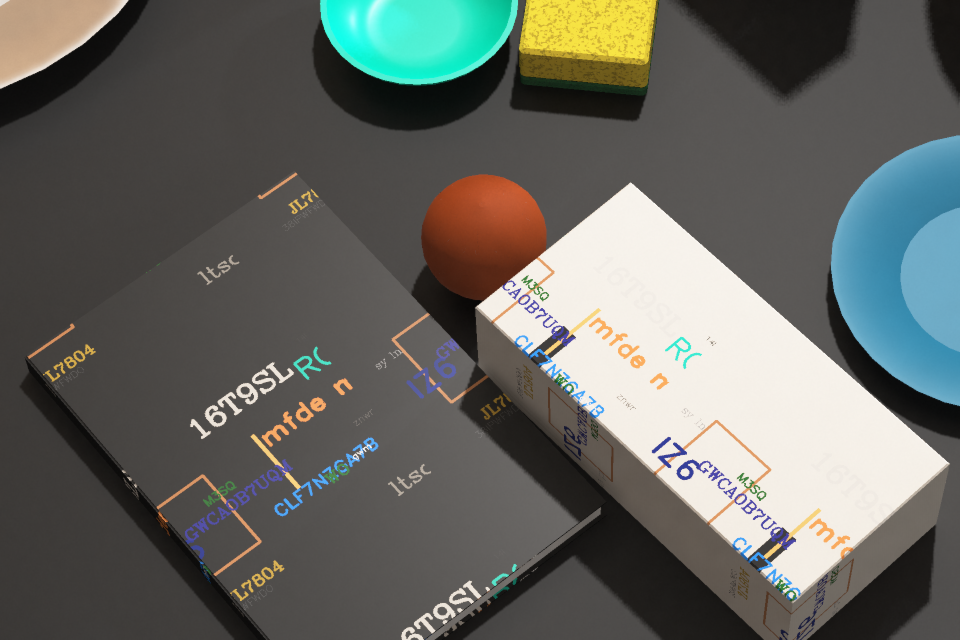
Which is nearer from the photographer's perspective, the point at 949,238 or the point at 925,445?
the point at 925,445

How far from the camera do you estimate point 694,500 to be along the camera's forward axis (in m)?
1.27

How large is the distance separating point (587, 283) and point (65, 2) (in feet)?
1.03

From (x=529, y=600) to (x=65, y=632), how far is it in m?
0.20

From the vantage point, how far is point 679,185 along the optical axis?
141.9cm

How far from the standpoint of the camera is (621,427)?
4.234ft

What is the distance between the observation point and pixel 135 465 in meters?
1.34

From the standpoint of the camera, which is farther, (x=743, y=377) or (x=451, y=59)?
(x=451, y=59)

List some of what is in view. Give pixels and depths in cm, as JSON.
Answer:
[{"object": "box", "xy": [709, 417], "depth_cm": 129.2}]

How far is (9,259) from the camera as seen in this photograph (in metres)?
1.41

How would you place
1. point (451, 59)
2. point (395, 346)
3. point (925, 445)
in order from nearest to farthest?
point (925, 445) < point (395, 346) < point (451, 59)

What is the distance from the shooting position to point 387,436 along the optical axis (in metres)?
1.34

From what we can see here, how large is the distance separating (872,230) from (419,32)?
24.1 cm

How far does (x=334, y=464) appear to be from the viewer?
1.34 m

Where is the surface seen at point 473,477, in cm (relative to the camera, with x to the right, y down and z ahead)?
(-0.3, 6.9, 133.0)

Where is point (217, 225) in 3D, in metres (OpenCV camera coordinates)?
(-0.121, -0.043, 1.399)

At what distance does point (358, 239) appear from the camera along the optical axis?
139.3 centimetres

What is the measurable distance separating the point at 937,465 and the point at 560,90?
28.6 cm
